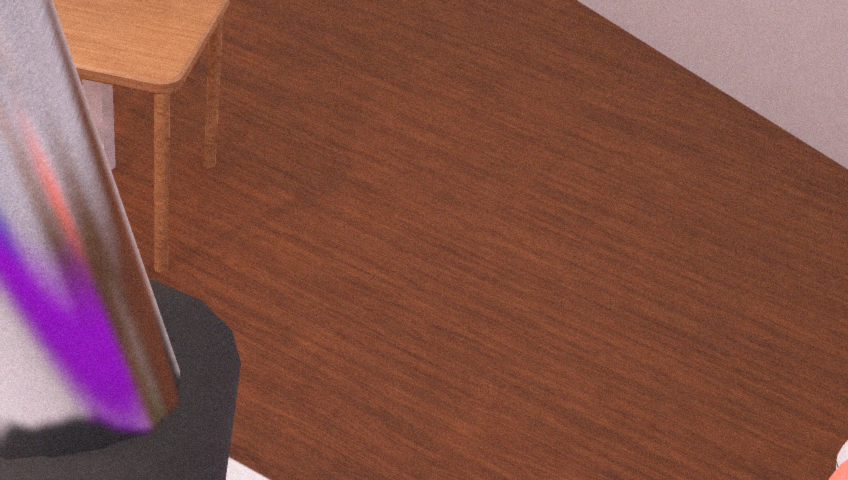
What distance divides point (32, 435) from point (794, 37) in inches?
112.11

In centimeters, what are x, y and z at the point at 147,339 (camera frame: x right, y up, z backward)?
(-8.7, -3.1, -28.5)

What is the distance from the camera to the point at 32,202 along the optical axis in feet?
0.747

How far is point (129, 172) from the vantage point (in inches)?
82.37

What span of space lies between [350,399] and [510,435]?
12.25 inches

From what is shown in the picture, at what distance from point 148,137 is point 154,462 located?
2030mm

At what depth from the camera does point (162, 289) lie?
342 mm

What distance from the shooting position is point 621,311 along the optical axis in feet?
6.718

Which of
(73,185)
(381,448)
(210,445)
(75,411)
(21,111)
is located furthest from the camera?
(381,448)

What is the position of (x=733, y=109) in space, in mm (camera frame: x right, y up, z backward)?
(994, 419, -2900)

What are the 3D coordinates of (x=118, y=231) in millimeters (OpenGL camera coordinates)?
(-89, 2, -263)

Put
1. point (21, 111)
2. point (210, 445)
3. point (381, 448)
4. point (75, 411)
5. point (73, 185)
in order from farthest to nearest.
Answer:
point (381, 448) → point (210, 445) → point (75, 411) → point (73, 185) → point (21, 111)

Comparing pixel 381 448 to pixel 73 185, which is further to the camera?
pixel 381 448

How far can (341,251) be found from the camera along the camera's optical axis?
2.023 meters

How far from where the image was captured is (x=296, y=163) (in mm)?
2240

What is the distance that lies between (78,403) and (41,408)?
1.0 centimetres

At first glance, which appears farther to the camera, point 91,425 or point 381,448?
point 381,448

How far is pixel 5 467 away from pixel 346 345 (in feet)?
5.050

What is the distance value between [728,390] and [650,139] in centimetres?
96.1

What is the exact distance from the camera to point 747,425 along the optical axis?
6.076 ft

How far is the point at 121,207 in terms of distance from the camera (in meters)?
0.270

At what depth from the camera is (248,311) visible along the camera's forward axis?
1.831 metres
